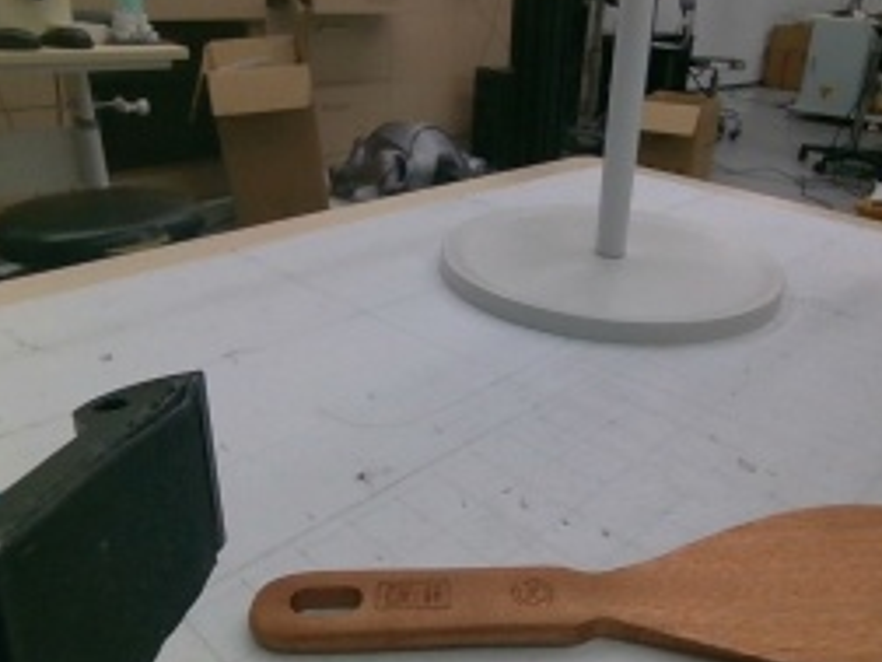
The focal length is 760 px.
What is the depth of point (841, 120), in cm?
436.9
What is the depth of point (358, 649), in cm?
20.7
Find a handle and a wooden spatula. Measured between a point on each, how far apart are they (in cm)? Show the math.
Handle: at (428, 607), depth: about 21.2 cm
Wooden spatula: at (820, 593), depth: about 22.8 cm
Offset in the image plane: about 11.6 cm
Depth offset = 22.8 - 21.2 = 1.6 cm
Total distance = sqrt(offset in the image plane^2 + depth offset^2) = sqrt(11.6^2 + 1.6^2) = 11.7 cm
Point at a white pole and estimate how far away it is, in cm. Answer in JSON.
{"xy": [642, 29], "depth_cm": 40.9}
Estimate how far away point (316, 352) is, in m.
0.36
